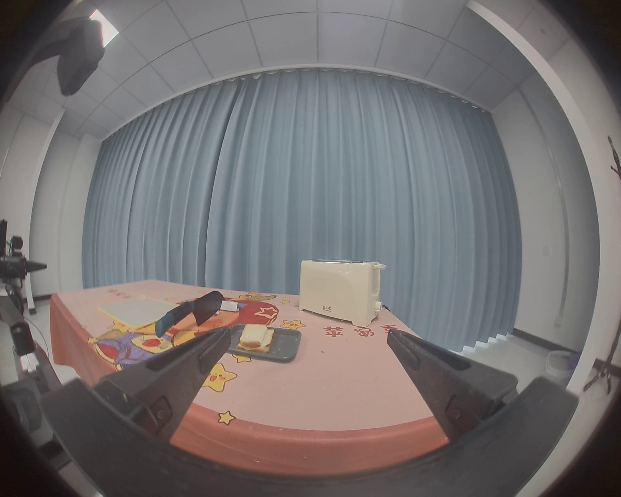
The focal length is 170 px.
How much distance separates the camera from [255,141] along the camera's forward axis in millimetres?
1245

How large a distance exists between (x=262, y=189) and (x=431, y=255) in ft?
4.59

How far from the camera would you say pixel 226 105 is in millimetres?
1253

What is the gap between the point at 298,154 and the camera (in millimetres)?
1214

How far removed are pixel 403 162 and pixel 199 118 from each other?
6.740 ft

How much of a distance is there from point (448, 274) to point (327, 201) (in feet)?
3.75

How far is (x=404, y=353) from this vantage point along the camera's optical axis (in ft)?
0.26

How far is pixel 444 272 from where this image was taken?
1.13 m

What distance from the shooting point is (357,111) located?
1.19 meters

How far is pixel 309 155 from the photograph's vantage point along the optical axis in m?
1.21

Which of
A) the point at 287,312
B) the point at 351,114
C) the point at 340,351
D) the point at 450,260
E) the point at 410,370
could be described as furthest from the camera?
the point at 351,114

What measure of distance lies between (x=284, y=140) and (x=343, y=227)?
0.86 m

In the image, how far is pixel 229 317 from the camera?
415 mm

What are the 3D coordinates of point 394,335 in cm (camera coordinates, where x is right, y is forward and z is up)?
(5.2, 9.0, -5.4)

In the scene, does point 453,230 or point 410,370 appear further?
point 453,230

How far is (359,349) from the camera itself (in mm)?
288

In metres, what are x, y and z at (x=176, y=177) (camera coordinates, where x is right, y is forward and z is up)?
(-1.255, 1.243, 0.669)

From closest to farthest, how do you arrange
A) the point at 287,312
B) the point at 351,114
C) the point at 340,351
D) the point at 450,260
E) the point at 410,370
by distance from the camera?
the point at 410,370 → the point at 340,351 → the point at 287,312 → the point at 450,260 → the point at 351,114

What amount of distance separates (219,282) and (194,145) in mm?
1351

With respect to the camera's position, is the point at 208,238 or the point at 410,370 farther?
the point at 208,238

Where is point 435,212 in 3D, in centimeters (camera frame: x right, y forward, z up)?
(100.4, 113.9, 28.8)

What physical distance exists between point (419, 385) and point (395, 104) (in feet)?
6.49

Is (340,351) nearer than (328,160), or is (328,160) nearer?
(340,351)
